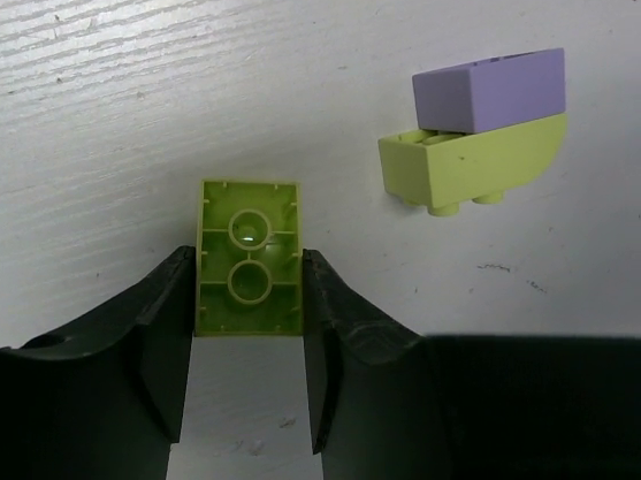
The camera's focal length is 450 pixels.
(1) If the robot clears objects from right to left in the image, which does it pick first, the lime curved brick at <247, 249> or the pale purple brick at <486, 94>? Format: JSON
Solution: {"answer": "the pale purple brick"}
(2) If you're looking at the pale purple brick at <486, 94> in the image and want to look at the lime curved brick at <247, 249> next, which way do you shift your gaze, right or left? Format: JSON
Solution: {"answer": "left"}
